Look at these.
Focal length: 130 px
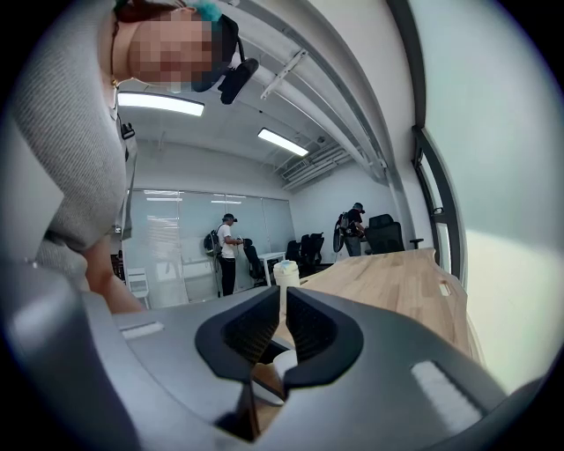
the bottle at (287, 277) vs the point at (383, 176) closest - the bottle at (287, 277)
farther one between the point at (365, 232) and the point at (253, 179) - the point at (253, 179)
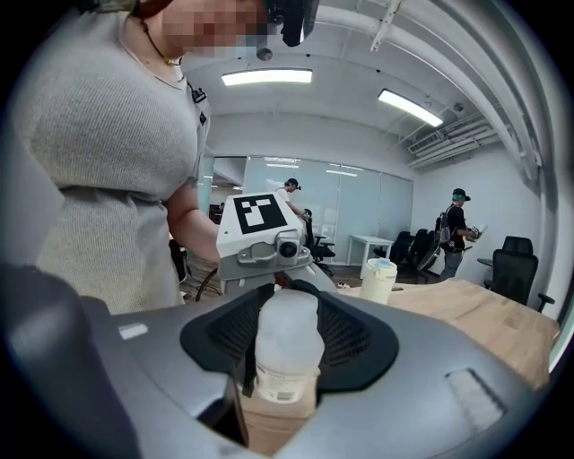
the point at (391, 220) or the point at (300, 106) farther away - the point at (391, 220)
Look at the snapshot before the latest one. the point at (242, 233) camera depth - 3.25 m
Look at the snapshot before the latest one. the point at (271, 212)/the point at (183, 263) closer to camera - the point at (183, 263)
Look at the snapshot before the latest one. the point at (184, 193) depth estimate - 2.49 m
